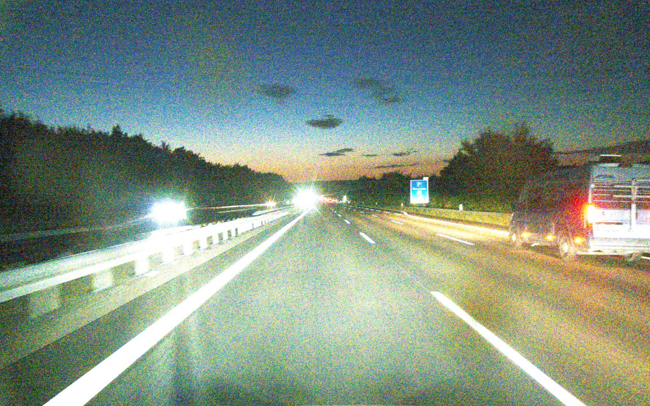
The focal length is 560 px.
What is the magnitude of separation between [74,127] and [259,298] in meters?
76.9

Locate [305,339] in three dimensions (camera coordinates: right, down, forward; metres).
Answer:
(-0.23, 1.46, 6.26)

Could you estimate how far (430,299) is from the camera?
879 centimetres

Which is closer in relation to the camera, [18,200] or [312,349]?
[312,349]

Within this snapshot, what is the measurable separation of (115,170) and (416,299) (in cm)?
7267

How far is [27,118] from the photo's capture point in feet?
187

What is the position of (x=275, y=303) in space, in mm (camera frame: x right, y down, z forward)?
(-740, 1434, 8321)

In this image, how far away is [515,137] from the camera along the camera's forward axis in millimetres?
49557

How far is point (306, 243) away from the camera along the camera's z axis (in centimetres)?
1977

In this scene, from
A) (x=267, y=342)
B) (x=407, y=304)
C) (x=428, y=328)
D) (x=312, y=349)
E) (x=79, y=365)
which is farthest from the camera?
(x=407, y=304)

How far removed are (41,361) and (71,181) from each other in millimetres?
62271

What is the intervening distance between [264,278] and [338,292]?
90.1 inches

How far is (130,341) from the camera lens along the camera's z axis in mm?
6135

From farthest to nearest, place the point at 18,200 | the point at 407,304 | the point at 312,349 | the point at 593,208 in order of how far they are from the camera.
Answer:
the point at 18,200
the point at 593,208
the point at 407,304
the point at 312,349

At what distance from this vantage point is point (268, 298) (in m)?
8.72

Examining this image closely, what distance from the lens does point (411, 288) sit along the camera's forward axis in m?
9.77

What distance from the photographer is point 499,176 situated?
160 ft

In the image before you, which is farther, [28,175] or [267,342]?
[28,175]

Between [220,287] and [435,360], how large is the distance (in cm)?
536

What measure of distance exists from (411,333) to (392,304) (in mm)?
1869

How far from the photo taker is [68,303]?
8.51 metres

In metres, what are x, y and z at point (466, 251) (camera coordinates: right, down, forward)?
(4.42, 1.45, 17.39)

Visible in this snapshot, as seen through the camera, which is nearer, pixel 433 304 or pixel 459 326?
pixel 459 326
